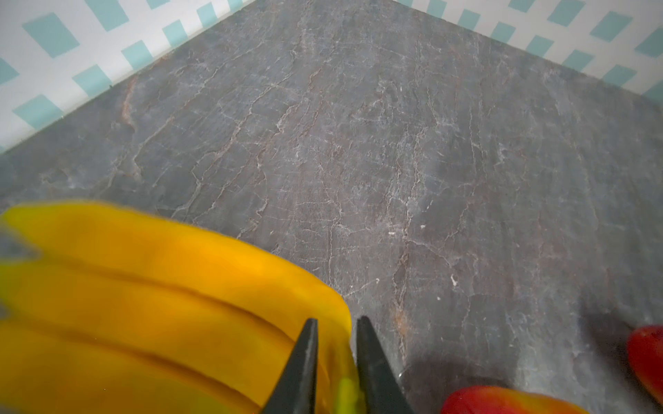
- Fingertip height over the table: 0.082 metres
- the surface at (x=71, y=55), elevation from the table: 0.018 metres
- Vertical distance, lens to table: 0.189 metres
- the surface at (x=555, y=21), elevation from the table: 0.026 metres
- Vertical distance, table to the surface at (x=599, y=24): 0.039 metres
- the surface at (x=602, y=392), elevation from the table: 0.000 metres
